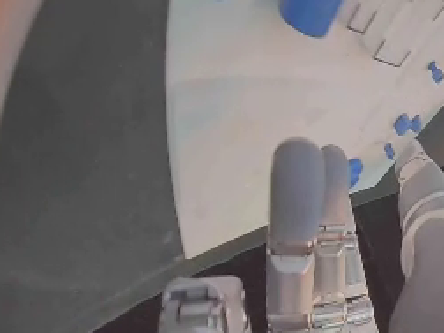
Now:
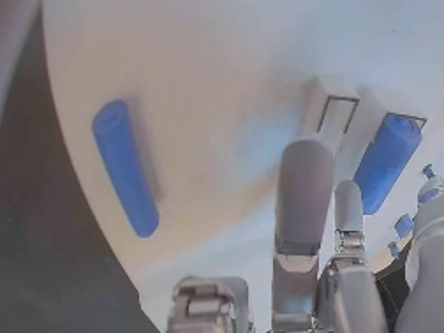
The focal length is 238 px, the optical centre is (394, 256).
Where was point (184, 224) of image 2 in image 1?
[246, 26]
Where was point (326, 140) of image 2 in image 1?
out of view
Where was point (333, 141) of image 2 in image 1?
out of view
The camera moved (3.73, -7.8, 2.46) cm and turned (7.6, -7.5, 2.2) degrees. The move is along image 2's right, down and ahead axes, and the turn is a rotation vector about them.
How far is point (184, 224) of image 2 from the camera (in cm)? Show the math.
Match in image 1: (246, 26)
Lens distortion: too large to triangulate
Estimated depth ≈ 10.0 cm
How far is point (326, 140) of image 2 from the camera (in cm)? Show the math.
Match in image 1: out of view, so can't triangulate
Estimated depth ≈ 11.5 cm
